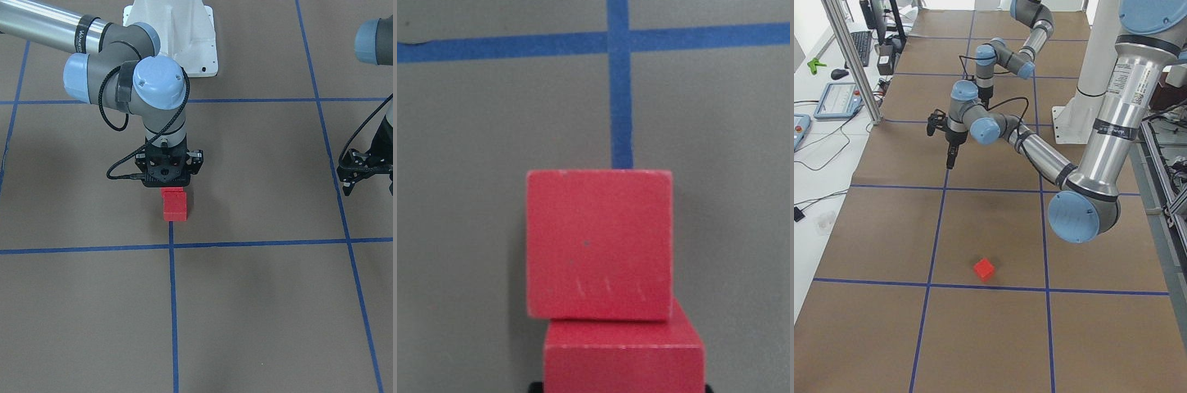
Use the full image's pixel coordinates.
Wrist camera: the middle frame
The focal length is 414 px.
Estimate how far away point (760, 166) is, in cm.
18.7
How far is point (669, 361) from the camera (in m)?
0.123
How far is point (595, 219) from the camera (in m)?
0.143
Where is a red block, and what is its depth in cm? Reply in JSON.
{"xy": [622, 360], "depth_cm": 12.4}
